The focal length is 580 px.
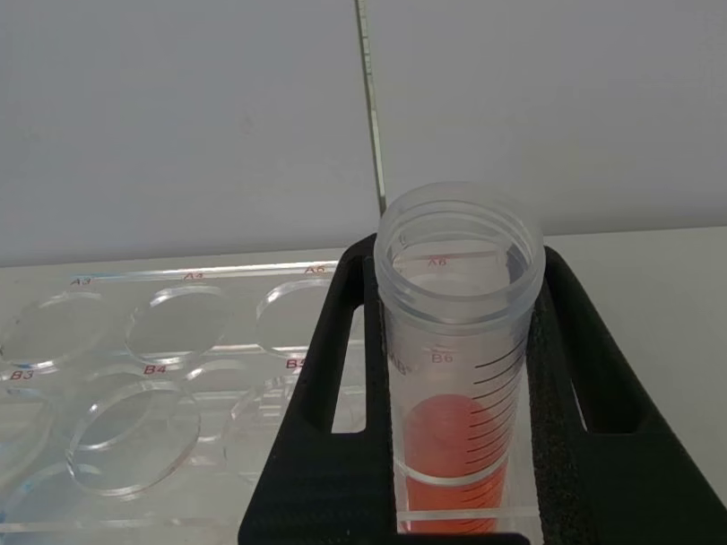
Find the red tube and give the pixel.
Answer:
[458,358]

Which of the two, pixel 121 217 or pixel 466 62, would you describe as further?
pixel 121 217

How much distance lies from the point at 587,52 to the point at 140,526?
0.866 feet

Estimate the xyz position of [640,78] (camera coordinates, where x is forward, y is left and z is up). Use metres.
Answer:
(0.249, -0.123, 0.086)

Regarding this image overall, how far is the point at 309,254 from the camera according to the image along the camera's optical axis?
1.033 feet

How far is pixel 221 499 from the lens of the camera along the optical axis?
22.7cm

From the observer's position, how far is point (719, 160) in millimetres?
273

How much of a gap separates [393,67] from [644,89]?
113 mm

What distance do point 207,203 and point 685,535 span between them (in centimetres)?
27.4

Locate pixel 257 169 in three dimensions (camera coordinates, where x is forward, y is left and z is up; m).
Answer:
(0.287, 0.051, 0.050)

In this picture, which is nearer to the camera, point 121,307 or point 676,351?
point 676,351

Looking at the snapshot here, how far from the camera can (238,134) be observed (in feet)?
0.904

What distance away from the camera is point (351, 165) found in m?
0.283

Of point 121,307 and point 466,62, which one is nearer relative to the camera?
point 466,62

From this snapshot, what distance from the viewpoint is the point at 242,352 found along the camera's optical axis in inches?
10.80

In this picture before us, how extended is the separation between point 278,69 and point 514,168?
120mm

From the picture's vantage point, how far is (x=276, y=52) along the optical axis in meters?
0.249

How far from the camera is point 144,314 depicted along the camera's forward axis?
29.8 cm
